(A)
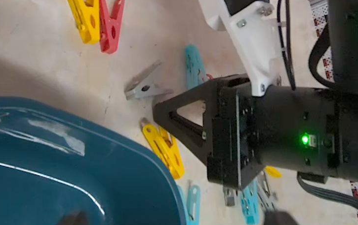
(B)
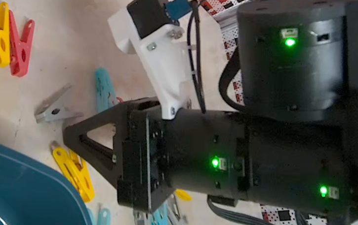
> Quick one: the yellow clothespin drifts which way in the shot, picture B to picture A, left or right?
Right.
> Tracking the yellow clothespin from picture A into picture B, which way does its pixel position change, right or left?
Left.
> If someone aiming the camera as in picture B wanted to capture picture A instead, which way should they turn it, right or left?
Left.
